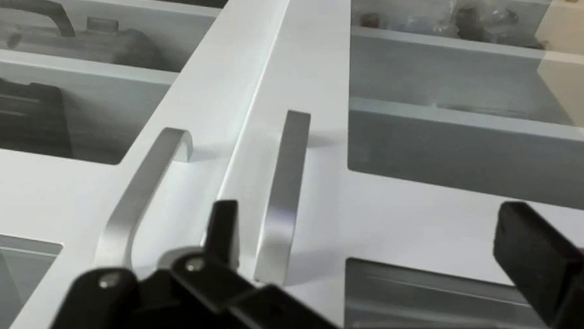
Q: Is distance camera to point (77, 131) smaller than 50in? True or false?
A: true
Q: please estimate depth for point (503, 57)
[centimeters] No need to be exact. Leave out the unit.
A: 64
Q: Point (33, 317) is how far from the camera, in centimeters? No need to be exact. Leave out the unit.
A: 18
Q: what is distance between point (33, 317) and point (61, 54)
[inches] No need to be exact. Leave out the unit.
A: 20
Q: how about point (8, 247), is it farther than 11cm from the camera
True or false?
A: true
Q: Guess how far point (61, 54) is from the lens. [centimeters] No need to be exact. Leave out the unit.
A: 61
